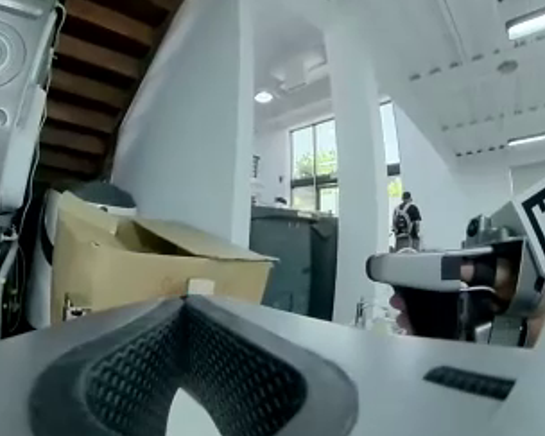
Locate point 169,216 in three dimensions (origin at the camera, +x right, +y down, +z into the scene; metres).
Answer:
(-0.548, 0.001, 1.395)

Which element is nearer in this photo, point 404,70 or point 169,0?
point 169,0

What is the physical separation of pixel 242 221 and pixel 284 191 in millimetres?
3339

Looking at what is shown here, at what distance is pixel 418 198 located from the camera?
5223 millimetres

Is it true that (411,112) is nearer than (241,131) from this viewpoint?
No

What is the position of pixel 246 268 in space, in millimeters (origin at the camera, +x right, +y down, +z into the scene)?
(-69, 140, 768)

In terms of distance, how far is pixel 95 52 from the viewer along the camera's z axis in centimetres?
130.5

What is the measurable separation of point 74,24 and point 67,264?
1.556 meters

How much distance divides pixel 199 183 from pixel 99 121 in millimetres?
1254

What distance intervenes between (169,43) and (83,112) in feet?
2.923

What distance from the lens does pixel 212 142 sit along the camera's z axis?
1.206 m

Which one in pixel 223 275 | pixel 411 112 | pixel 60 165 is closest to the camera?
pixel 223 275

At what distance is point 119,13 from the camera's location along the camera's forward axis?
121.5 cm

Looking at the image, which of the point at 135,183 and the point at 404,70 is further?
the point at 404,70

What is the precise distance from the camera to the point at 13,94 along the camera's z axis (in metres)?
0.476

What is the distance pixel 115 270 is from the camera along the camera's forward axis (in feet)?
1.690

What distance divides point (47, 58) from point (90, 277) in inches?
35.15

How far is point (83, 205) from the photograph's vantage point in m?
0.847

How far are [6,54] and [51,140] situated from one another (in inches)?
59.34

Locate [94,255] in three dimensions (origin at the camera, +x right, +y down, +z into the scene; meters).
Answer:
(-0.368, 0.095, 0.492)

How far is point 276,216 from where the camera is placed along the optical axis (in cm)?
140.6

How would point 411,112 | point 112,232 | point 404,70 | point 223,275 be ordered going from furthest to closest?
1. point 411,112
2. point 404,70
3. point 112,232
4. point 223,275

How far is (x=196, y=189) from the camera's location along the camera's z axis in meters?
1.259
